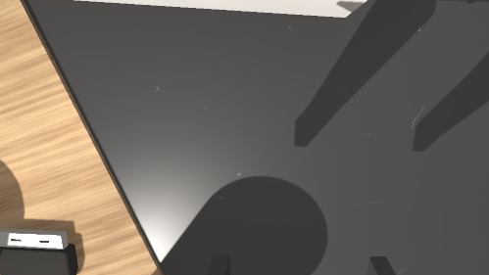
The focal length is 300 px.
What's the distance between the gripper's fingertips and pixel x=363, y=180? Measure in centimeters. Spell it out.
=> Six centimetres
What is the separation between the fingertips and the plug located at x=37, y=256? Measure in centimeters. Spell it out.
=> Fourteen centimetres
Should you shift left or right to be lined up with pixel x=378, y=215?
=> Right
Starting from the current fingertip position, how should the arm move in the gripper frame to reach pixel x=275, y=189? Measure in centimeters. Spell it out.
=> Left by one centimetre, up by one centimetre and forward by five centimetres
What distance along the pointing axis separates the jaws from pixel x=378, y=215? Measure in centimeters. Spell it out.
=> Five centimetres
